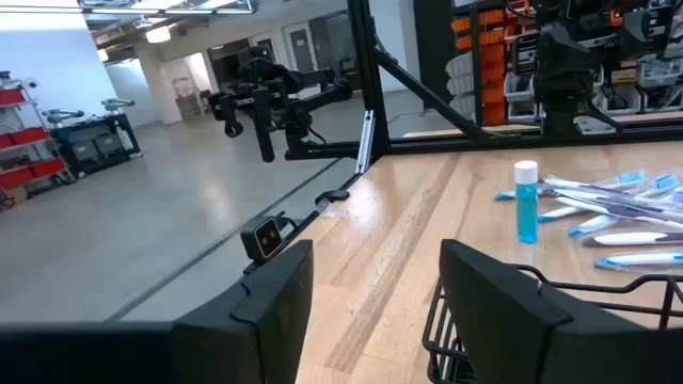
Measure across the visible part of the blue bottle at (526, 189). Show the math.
Real size ≈ 9.3 cm
Edges: (526, 161), (526, 242)
Size in the image = 242 - 161 = 81 px
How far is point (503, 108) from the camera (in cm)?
246.6
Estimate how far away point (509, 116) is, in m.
2.272
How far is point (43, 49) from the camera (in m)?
4.270
